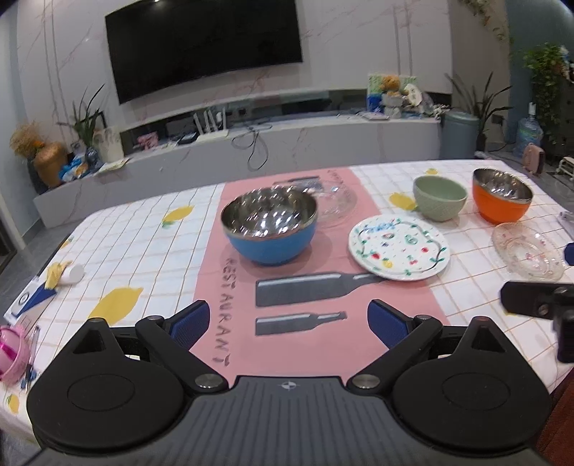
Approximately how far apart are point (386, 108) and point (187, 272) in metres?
1.642

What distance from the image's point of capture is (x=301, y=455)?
37 millimetres

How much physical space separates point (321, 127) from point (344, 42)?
63.4cm

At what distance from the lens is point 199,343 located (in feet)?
0.853

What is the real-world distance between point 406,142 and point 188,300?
1609 mm

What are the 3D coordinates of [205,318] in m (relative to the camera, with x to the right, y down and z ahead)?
(-0.043, 0.041, 0.132)

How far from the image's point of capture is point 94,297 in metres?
0.327

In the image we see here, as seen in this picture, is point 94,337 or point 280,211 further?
point 280,211

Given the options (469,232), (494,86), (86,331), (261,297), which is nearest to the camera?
(86,331)

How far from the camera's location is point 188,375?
0.206ft

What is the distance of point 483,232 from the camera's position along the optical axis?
352mm

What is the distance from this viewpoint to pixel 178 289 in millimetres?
331

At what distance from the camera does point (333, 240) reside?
1.250 ft

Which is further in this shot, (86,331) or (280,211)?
(280,211)

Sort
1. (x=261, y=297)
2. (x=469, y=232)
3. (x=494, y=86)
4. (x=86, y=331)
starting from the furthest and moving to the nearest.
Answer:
(x=494, y=86)
(x=469, y=232)
(x=261, y=297)
(x=86, y=331)

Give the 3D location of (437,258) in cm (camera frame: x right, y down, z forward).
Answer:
(19.5, 2.4, 30.9)

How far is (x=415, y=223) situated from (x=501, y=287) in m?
0.163

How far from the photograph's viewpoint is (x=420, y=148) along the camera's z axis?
1507mm

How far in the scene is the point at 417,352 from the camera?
7.2 cm

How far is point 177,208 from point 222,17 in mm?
1326

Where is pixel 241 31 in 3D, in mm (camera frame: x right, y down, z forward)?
(-262, -1182, 1159)

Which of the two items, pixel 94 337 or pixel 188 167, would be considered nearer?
pixel 94 337

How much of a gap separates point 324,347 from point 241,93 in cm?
162.5
